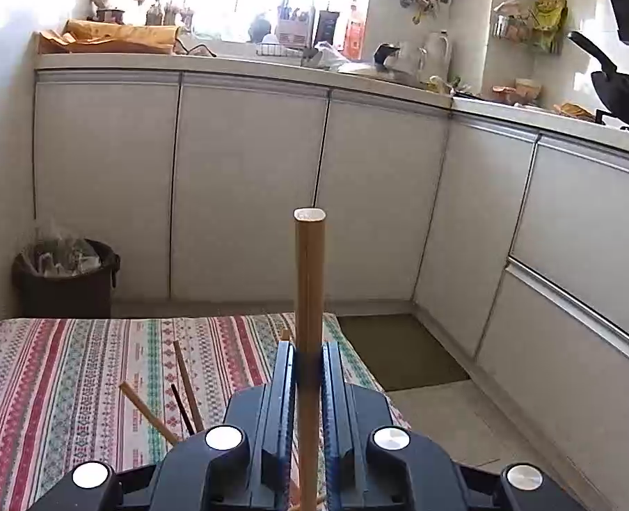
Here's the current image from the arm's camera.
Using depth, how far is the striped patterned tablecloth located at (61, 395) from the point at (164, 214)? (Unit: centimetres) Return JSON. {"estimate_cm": 68.9}
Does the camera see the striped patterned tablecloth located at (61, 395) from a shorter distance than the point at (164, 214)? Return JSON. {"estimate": true}
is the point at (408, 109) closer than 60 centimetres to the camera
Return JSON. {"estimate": false}
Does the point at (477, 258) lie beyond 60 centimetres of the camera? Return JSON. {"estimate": true}
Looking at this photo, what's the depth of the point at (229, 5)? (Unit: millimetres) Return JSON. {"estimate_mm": 1486}
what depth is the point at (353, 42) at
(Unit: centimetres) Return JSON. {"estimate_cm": 157.7}
